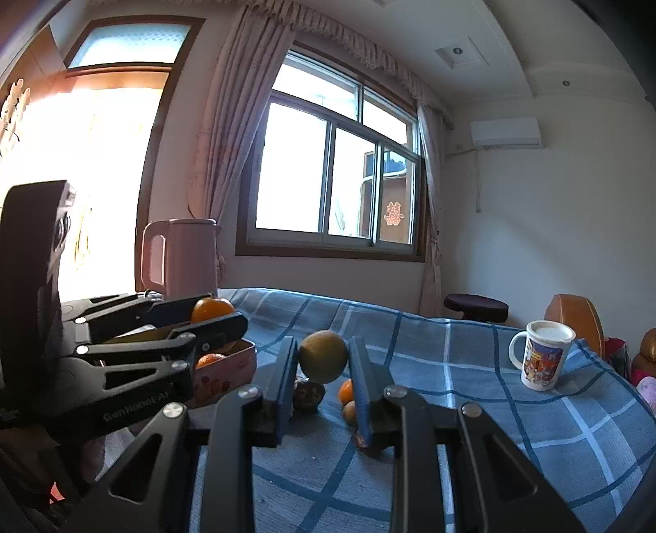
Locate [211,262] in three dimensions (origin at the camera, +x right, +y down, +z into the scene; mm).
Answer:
(-249, -41, 535)

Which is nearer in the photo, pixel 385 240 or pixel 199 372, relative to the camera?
pixel 199 372

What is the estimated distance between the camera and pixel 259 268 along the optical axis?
138.6cm

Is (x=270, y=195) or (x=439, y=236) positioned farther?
(x=439, y=236)

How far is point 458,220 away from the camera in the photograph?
92.23 inches

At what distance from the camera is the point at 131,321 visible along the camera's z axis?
134mm

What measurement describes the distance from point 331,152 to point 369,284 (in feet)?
3.43

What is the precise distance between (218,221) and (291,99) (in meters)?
0.97

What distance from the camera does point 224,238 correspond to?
1228 millimetres

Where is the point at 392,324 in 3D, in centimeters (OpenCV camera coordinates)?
(14.1, 8.5, 47.4)

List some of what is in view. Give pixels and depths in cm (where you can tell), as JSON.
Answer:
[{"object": "printed mug", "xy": [543, 355]}, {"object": "round tan-green fruit", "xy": [323, 355], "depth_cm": 11.2}, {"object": "dark fruit", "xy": [308, 395], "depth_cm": 24.3}, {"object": "small orange", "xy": [209, 360]}]

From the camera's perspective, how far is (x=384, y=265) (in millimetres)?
2049

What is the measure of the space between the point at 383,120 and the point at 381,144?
0.39m

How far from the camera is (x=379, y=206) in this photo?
197.7cm

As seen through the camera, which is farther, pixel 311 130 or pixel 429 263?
pixel 429 263

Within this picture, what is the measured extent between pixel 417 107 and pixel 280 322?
8.384 ft

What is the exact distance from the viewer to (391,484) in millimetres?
152

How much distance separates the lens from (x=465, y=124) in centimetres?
206.3
